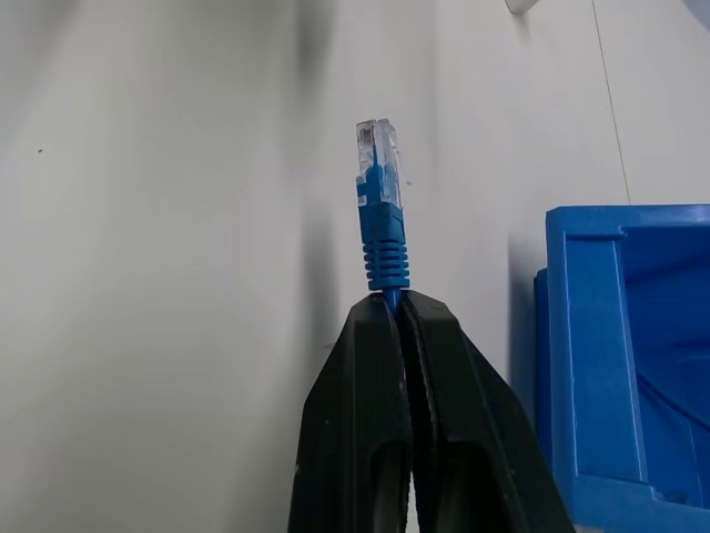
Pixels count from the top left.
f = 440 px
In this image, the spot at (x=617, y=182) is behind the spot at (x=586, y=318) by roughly 15.3 centimeters.
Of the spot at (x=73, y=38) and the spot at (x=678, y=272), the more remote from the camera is the spot at (x=678, y=272).
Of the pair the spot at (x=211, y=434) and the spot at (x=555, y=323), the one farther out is the spot at (x=555, y=323).
